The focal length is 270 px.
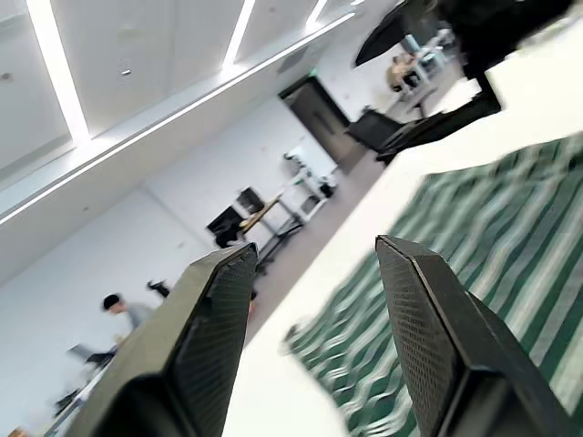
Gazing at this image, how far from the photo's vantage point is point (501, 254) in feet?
0.840

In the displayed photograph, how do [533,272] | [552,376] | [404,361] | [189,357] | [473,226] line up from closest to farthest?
1. [189,357]
2. [404,361]
3. [552,376]
4. [533,272]
5. [473,226]

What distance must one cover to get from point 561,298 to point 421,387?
196 millimetres

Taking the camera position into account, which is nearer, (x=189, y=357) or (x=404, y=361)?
(x=189, y=357)

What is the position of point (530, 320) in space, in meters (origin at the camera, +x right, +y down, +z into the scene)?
(0.161, 0.061, 0.195)

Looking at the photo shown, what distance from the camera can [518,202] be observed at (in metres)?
0.286

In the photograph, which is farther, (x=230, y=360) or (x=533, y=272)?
(x=533, y=272)

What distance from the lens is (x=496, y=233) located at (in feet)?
0.914

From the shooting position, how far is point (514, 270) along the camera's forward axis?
23.5 cm

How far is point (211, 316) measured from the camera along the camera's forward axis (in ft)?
0.213

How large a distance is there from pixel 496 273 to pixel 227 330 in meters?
0.258

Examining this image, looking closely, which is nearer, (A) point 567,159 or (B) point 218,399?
(B) point 218,399

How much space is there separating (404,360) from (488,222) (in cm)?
28.2

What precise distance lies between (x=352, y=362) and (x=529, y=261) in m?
0.195

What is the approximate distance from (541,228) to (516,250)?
0.093 ft

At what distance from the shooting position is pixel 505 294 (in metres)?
0.225

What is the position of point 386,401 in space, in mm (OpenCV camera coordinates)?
(71, 144, 237)

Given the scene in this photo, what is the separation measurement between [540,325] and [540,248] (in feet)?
0.254

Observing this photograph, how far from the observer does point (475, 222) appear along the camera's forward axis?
0.313 meters

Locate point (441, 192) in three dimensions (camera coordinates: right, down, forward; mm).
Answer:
(217, -64, 435)

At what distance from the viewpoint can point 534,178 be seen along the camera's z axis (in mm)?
295

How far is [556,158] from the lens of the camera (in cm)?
29.3

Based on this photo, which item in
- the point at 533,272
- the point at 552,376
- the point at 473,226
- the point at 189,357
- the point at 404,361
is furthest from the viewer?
the point at 473,226
